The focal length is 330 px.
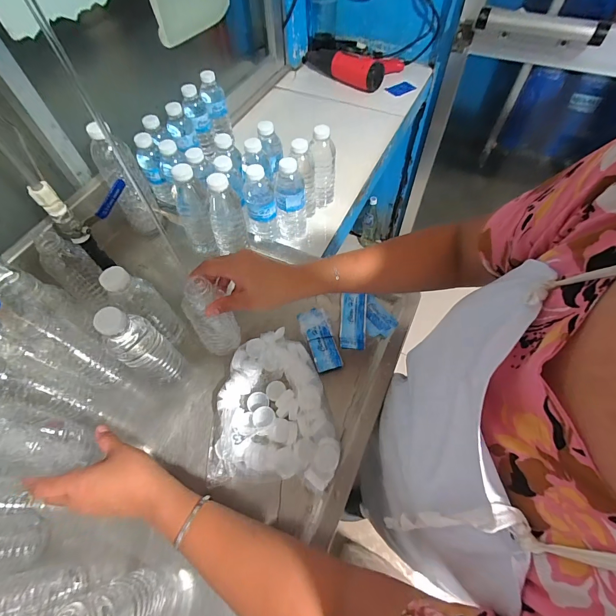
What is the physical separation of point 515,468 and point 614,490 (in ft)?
0.157

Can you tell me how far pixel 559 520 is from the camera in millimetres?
165

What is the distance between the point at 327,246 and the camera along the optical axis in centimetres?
70.0

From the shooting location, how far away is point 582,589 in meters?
0.150

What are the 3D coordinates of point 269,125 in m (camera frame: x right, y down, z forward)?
(-0.072, -0.343, 0.623)

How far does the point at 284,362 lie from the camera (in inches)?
19.55

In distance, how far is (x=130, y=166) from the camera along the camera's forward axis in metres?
0.558

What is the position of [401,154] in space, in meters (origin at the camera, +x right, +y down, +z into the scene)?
(0.364, -0.595, 1.285)

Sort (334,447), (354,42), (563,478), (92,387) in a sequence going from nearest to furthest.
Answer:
(563,478) < (334,447) < (92,387) < (354,42)

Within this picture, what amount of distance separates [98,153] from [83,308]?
0.248 m

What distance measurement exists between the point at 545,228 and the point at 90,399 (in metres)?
0.611

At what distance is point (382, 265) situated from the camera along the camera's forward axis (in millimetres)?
406

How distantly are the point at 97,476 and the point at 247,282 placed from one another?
260mm

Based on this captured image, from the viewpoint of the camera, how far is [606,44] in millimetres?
781

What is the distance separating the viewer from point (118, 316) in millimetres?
379

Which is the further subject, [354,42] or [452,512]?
[354,42]

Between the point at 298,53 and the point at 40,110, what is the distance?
80.8 centimetres

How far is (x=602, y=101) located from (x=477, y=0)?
121.2cm

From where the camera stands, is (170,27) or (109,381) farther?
(170,27)

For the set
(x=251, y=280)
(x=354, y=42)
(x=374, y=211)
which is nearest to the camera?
(x=251, y=280)

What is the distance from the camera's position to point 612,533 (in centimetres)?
14.6

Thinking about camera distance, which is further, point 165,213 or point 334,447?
point 165,213

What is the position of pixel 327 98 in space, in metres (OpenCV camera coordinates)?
(0.057, -0.608, 0.962)
